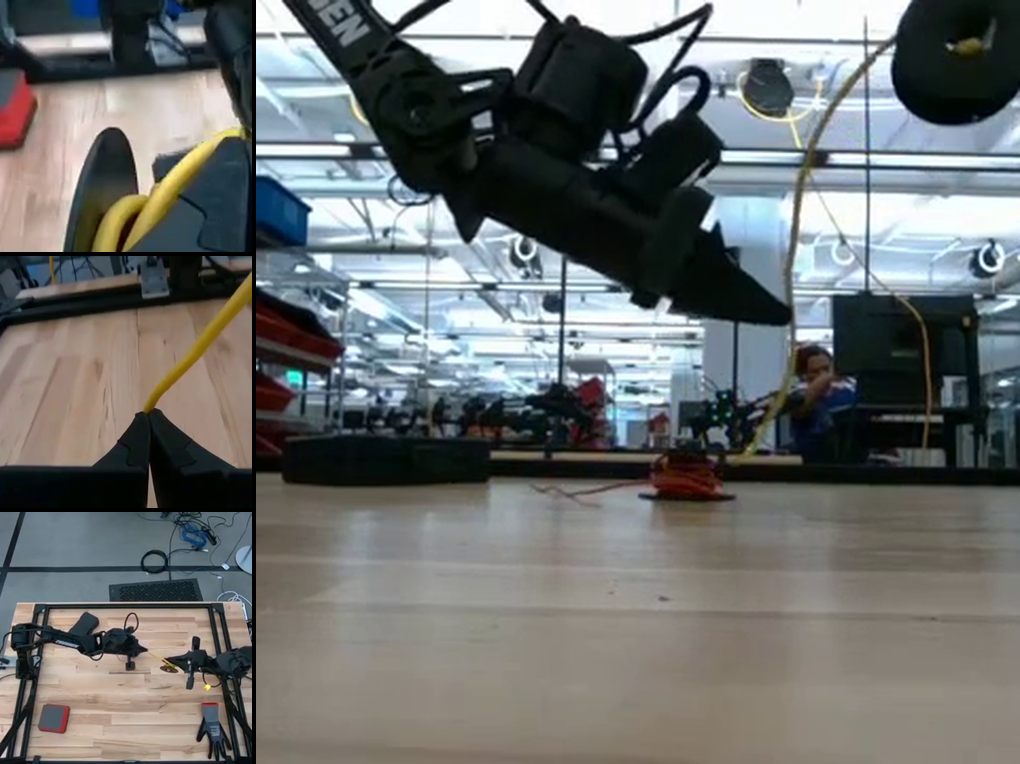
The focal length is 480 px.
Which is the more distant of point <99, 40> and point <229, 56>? Point <99, 40>.
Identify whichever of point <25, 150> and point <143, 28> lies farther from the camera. Point <143, 28>.
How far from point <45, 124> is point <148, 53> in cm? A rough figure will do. 19 centimeters.
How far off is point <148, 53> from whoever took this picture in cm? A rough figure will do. 72 centimeters.
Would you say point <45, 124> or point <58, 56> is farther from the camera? Point <58, 56>.
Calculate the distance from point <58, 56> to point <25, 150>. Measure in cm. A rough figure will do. 22 centimeters.
